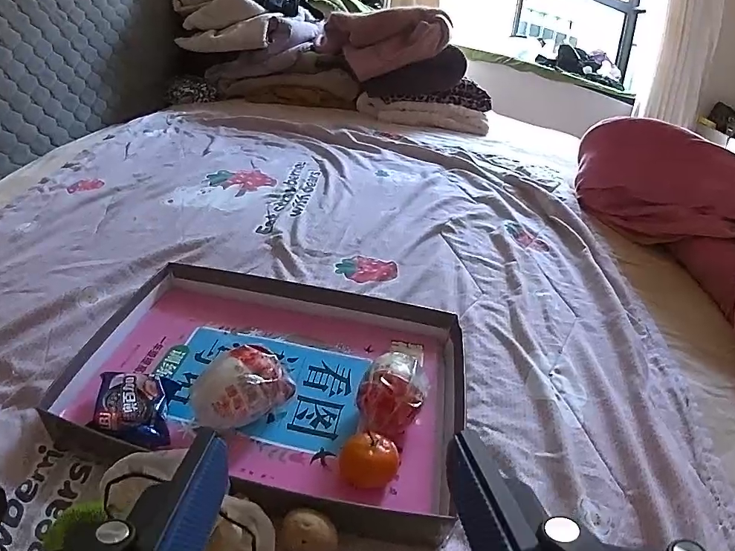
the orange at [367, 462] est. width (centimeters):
4
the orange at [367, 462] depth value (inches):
11
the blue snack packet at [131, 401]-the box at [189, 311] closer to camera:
blue snack packet
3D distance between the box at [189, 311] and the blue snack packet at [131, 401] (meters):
0.15
